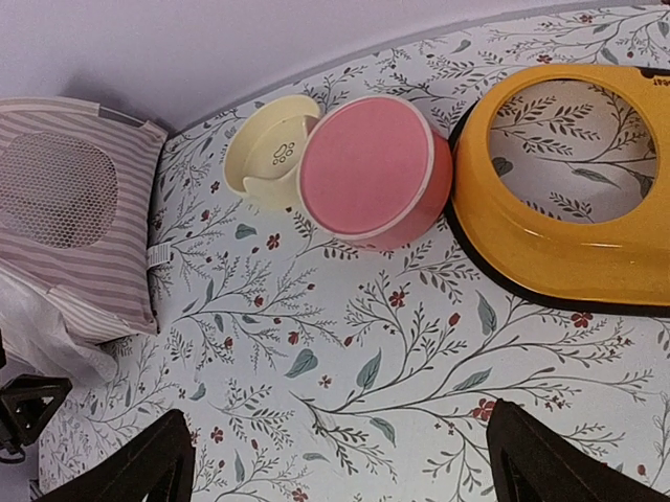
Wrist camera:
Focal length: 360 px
Question: A stop to keep the yellow feeder near (610, 266) from being shoved away by the gripper should go on which side of the yellow feeder near (610, 266), left or right, in the camera's view?
Answer: right

Question: If you covered the half of the photo that does show the yellow feeder near (610, 266), which half would stay visible, right or left?
Answer: left

